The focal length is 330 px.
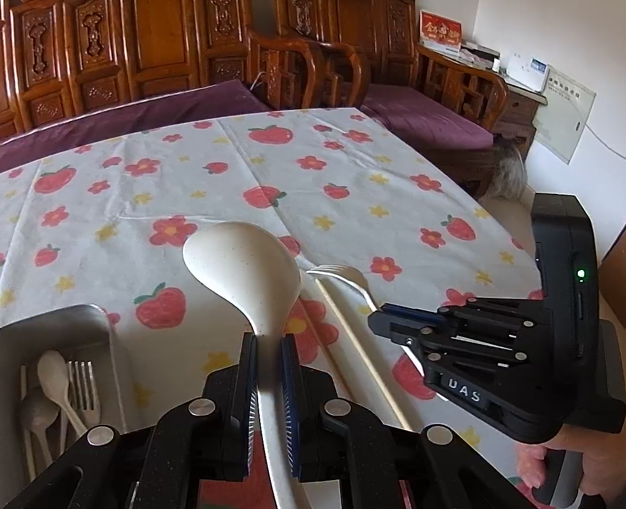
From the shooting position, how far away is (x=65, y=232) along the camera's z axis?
32.5 cm

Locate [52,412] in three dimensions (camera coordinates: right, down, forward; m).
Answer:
(-0.201, 0.126, 0.176)

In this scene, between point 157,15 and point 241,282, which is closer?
point 241,282

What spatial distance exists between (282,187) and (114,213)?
0.225 metres

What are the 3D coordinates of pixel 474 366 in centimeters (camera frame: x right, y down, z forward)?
(8.6, 5.6, 15.0)

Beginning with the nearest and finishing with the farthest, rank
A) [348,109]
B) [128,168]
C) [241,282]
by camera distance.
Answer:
[241,282], [128,168], [348,109]

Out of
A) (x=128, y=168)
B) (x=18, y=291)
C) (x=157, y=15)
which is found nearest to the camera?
(x=18, y=291)

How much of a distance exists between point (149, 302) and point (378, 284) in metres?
0.226

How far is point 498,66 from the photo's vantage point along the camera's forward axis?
133.7 centimetres

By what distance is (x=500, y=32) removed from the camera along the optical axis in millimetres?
1318

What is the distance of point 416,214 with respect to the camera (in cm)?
43.2

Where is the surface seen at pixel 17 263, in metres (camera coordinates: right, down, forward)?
(-0.351, 0.009, 0.277)

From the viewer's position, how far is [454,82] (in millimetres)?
1174

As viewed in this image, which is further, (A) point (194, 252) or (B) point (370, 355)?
(B) point (370, 355)

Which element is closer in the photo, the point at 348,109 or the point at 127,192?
the point at 127,192

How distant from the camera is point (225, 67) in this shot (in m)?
1.060

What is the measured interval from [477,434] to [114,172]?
1.838 ft

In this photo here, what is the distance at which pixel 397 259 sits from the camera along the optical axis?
1.197 feet

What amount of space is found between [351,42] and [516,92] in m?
0.791

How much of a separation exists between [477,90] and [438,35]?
1.597 ft

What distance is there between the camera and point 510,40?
1279 mm

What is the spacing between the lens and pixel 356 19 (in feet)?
3.775
